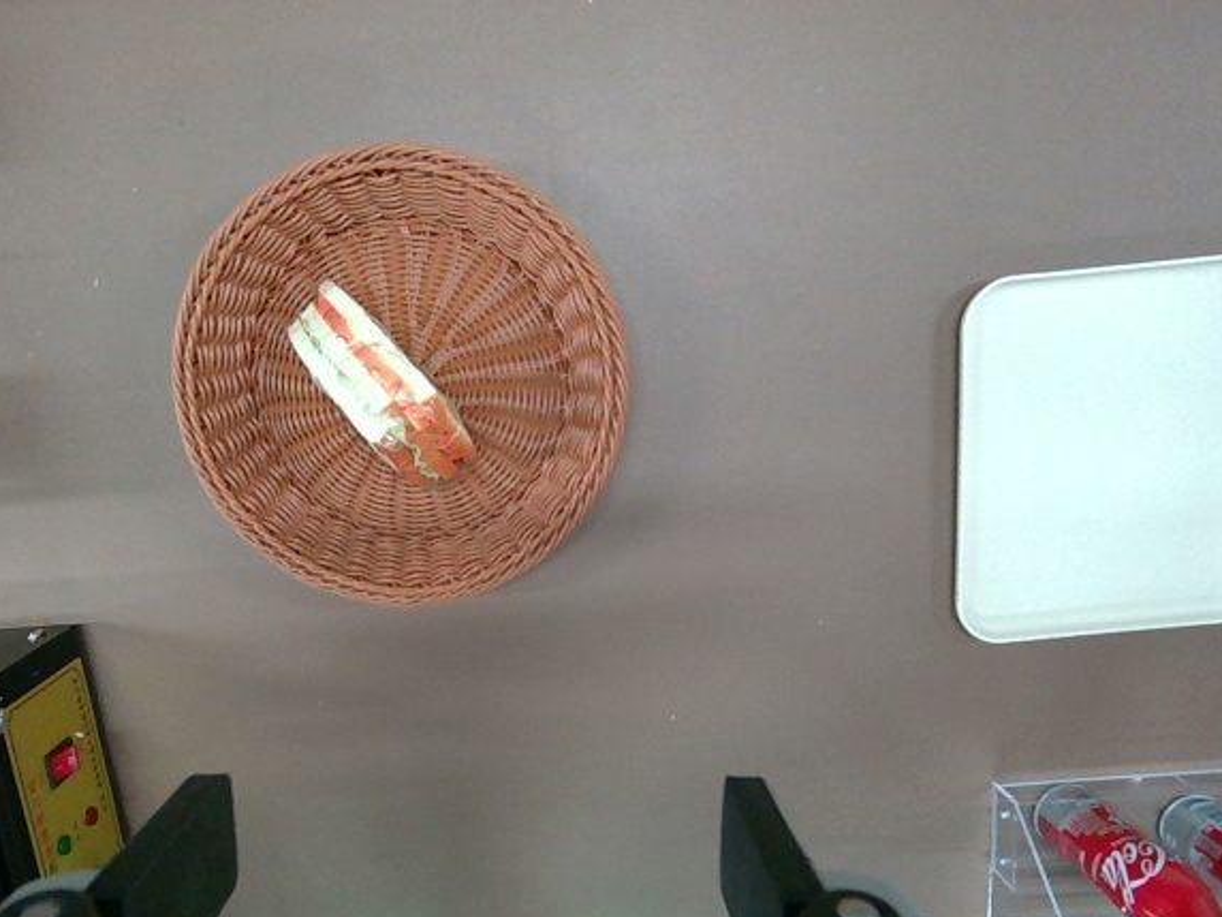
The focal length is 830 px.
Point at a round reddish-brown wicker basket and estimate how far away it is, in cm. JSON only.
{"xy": [562, 482], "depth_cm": 56.1}
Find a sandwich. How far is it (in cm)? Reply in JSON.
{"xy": [379, 383], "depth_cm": 47.3}
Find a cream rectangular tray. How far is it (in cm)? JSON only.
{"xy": [1097, 449], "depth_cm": 58.9}
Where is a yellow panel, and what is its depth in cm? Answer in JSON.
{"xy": [63, 759], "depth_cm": 59.2}
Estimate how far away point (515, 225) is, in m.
0.528
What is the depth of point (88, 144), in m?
0.550
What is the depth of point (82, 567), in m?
0.617
